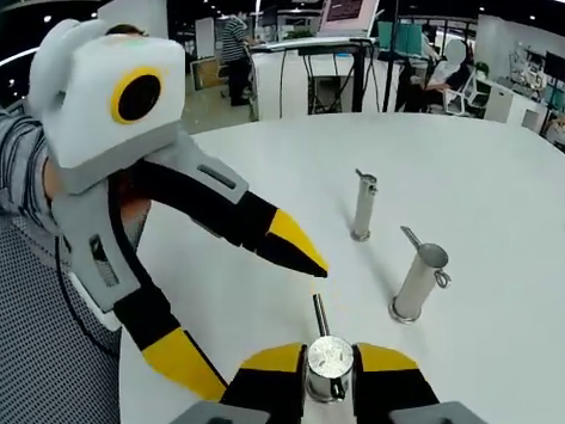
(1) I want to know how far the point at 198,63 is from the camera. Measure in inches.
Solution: Around 156.2 inches.
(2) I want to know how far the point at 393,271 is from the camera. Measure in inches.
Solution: Around 7.5 inches.
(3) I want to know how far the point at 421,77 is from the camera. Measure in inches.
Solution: Around 70.9 inches.
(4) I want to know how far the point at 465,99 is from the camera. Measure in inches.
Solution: Around 93.4 inches.
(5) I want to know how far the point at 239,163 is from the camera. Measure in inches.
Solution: Around 14.0 inches.
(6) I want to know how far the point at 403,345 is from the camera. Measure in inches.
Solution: Around 5.5 inches.
